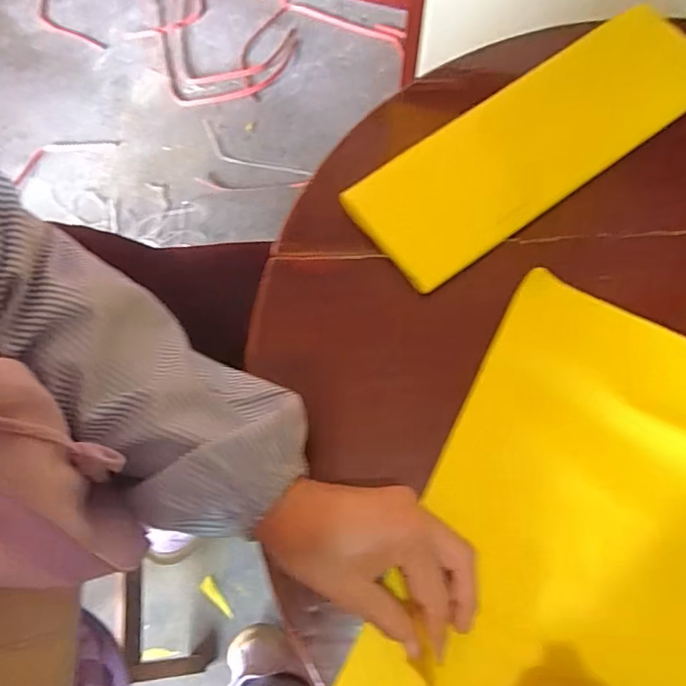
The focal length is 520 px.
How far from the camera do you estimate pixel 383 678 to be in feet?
1.03

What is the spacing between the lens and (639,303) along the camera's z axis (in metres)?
0.42

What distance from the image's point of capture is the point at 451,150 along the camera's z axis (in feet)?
1.46

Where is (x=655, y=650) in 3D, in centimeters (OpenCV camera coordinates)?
(19.7, 19.4, 31.2)

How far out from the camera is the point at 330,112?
1.16 m

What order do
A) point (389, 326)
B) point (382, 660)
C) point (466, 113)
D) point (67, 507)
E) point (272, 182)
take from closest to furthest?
point (67, 507) → point (382, 660) → point (389, 326) → point (466, 113) → point (272, 182)

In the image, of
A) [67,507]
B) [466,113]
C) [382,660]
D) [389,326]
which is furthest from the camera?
[466,113]

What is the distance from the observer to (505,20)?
2.189 feet

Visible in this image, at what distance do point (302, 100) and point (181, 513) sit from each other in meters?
1.09

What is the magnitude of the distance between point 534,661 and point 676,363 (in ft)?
0.76

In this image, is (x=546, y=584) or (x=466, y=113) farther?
(x=466, y=113)

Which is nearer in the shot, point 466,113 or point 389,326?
point 389,326

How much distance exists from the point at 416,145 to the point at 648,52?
229 mm

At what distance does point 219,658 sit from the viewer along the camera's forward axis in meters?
0.75

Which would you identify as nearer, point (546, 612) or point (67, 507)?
point (67, 507)

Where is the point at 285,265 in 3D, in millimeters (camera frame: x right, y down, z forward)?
(-47, -62, 429)

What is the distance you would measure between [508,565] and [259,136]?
1027 millimetres

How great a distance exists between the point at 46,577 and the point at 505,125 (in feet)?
1.49

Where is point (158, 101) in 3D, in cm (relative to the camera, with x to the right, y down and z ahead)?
(-39.5, -51.4, 115.8)

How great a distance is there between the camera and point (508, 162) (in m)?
0.44

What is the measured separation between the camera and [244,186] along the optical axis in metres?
1.07

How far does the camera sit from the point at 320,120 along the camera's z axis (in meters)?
1.15

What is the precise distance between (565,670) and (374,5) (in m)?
1.36
